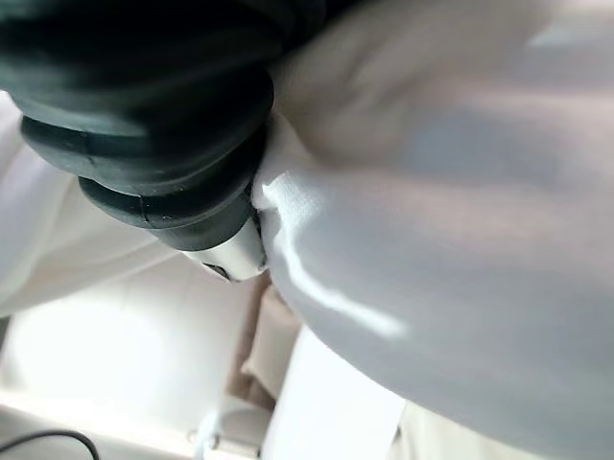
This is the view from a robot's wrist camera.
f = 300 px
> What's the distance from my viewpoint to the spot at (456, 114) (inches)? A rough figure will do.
About 3 in
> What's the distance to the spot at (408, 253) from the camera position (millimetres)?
About 67 mm
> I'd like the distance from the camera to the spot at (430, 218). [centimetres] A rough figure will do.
About 6 cm
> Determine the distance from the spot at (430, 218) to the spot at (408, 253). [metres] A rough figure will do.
About 0.01 m
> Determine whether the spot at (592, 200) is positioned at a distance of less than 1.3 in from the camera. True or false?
False
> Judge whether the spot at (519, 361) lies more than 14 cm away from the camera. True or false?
False
